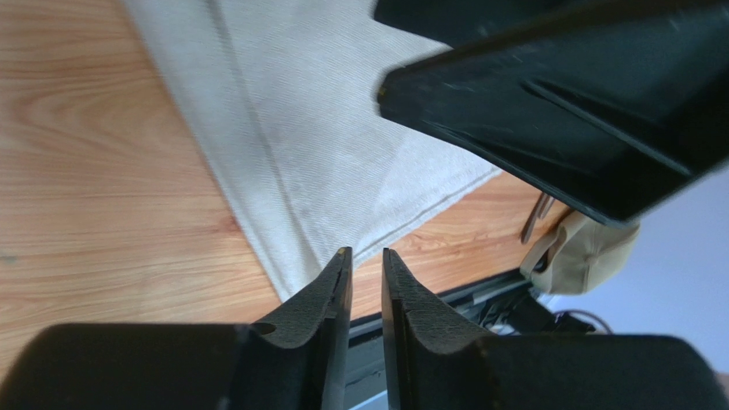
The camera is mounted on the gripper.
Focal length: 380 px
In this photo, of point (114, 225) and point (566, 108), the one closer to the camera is point (566, 108).
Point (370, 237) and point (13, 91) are 8.3 inches apart.
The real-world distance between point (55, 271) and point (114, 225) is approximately 1.2 inches.
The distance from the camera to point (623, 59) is 3.3 inches.
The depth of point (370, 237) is 11.3 inches.
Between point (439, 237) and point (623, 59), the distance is 10.9 inches.
